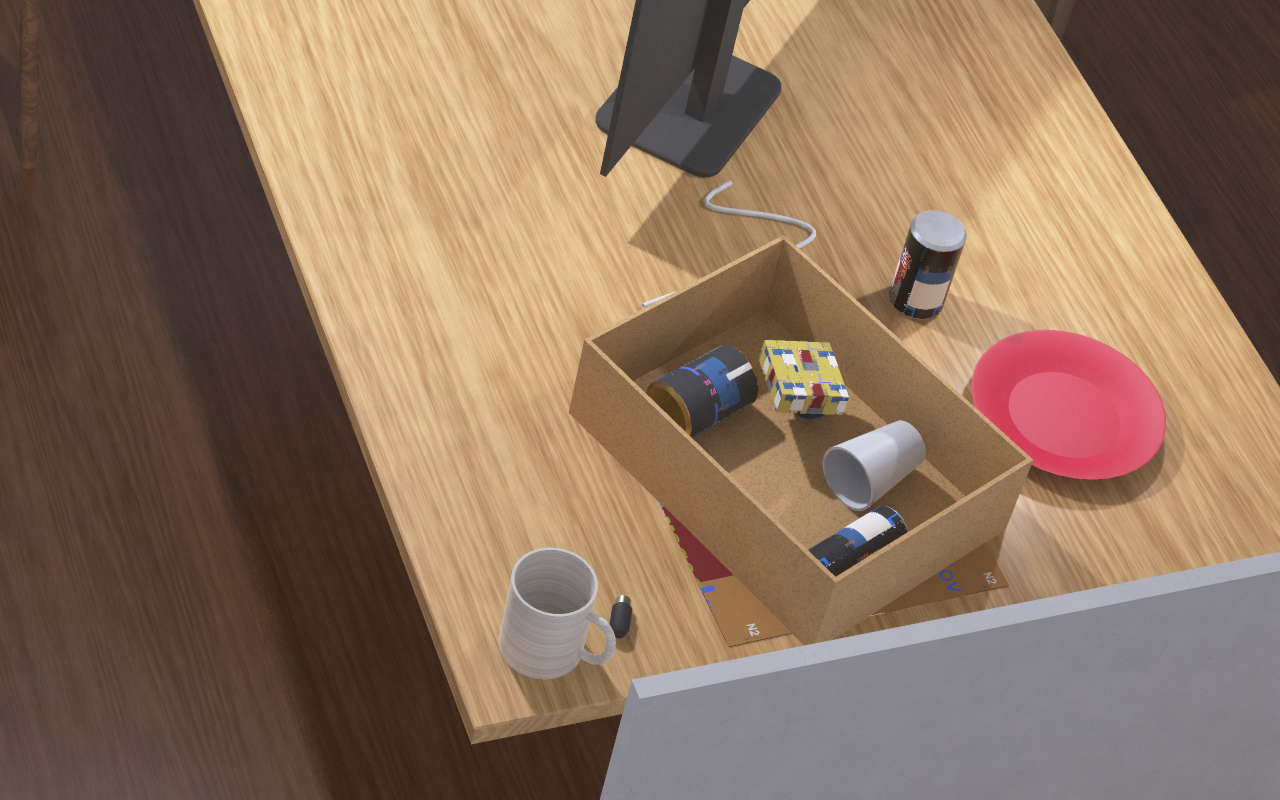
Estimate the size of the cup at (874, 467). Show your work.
Actual size ~ 11.2 cm
Edge pixels: (829, 486), (924, 448)
Size in pixels = sqrt((924 - 829)**2 + (486 - 448)**2) = 102 px
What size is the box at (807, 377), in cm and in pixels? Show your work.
Actual size ~ 8.5 cm
Edge pixels: (764, 376), (841, 378)
Size in pixels = sqrt((841 - 764)**2 + (378 - 376)**2) = 77 px
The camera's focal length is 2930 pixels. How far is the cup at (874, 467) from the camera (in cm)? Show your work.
Depth = focal length * actual size / size in pixels = 2930 * 11.2 / 102 = 321.7 cm
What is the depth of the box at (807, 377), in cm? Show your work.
Depth = focal length * actual size / size in pixels = 2930 * 8.5 / 77 = 323.4 cm
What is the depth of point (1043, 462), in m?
3.286
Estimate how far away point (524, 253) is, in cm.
339.9
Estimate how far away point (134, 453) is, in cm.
422.1
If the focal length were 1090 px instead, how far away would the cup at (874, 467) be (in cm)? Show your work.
Depth = focal length * actual size / size in pixels = 1090 * 11.2 / 102 = 119.7 cm
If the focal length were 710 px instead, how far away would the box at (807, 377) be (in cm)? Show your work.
Depth = focal length * actual size / size in pixels = 710 * 8.5 / 77 = 78.4 cm
